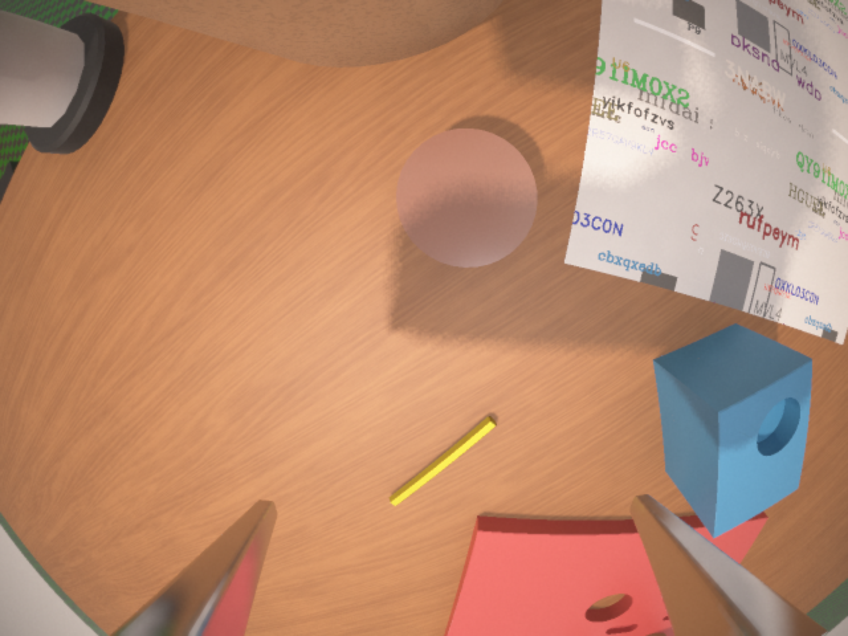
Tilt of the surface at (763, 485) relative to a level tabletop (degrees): 0
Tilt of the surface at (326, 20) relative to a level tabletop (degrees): 80
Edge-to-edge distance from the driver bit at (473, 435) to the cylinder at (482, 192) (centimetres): 7.0
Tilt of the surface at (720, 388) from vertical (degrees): 0
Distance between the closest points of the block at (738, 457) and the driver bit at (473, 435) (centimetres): 7.9
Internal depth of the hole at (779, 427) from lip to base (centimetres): 1.1
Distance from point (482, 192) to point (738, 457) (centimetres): 13.9
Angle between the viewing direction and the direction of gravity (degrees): 14
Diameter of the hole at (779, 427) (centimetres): 2.6
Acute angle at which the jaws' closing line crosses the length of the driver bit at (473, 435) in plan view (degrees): 47
